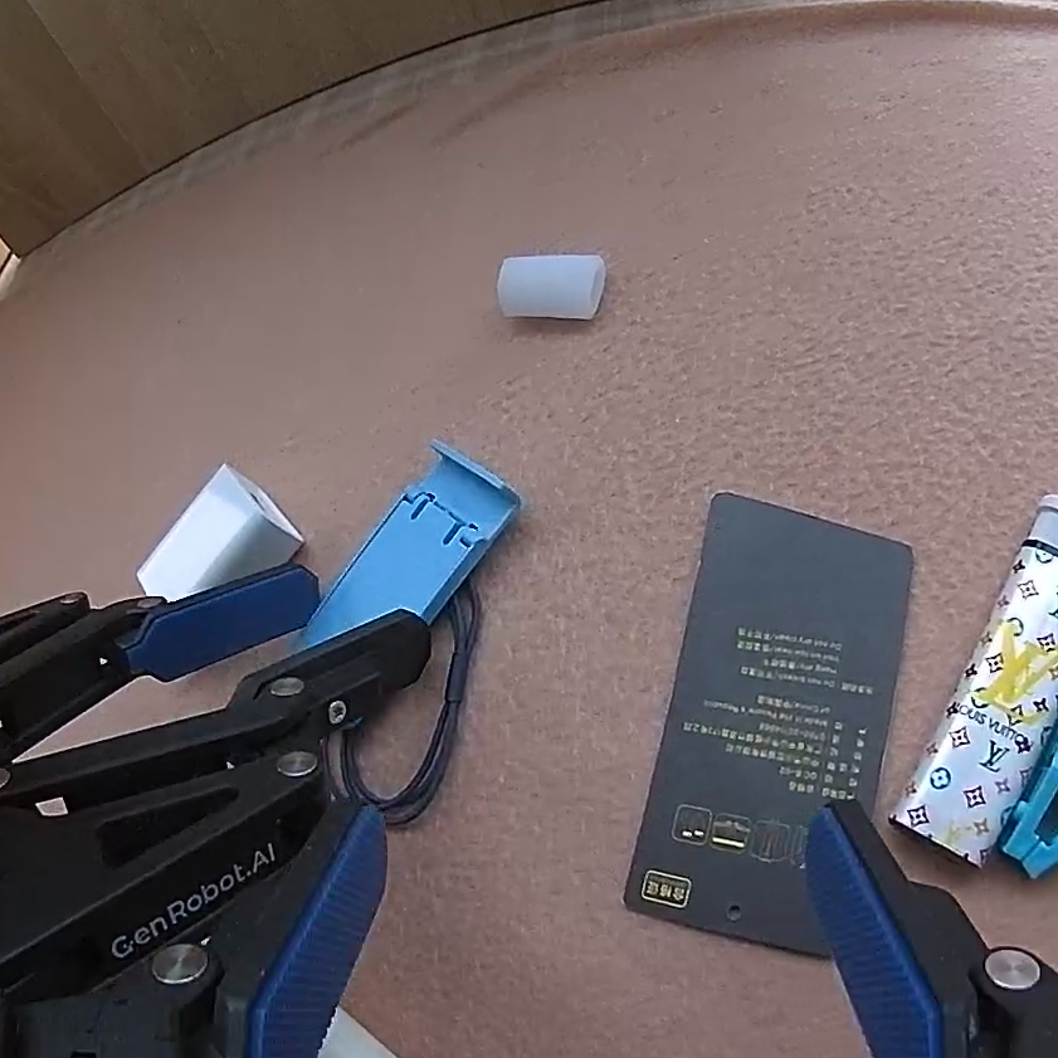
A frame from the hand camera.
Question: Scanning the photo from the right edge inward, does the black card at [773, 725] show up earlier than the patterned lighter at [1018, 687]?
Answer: no

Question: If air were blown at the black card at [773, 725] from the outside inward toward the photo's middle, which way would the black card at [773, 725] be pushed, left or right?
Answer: left

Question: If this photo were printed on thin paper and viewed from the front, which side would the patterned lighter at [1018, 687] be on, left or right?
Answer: right

